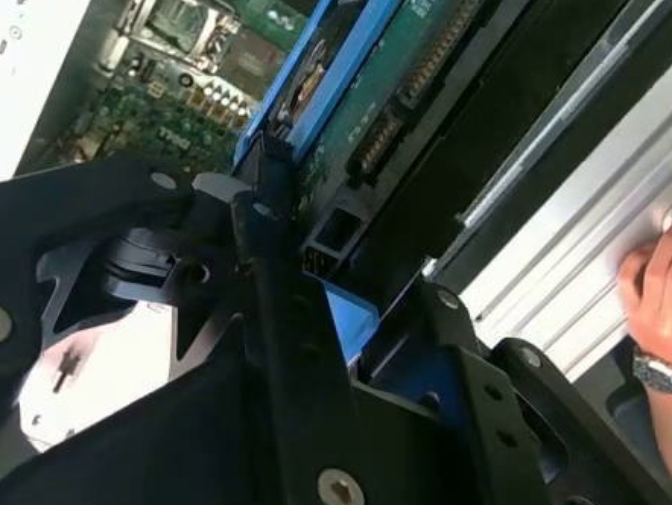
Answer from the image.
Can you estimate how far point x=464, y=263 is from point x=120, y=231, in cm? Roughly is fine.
28 centimeters
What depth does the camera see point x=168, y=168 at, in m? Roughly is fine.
0.12 meters
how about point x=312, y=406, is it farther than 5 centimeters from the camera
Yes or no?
yes
